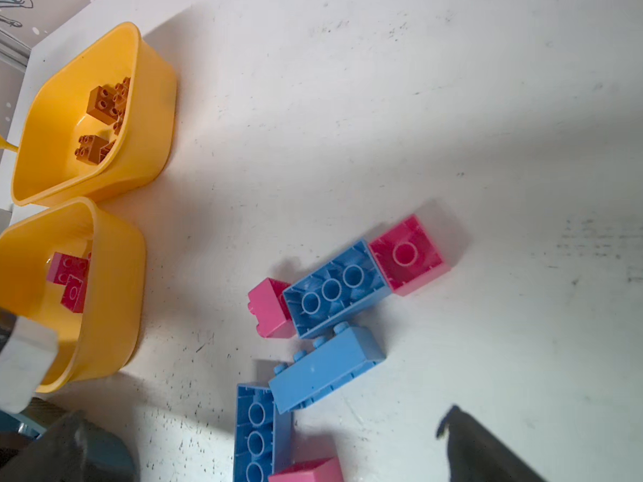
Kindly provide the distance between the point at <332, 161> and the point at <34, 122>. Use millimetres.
431 mm
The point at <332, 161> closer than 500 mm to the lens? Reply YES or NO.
YES
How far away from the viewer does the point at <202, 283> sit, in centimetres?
30.7 cm
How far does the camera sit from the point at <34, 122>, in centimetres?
42.7 cm
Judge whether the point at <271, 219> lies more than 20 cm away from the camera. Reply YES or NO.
YES
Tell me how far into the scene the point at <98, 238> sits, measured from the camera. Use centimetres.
28.7 cm
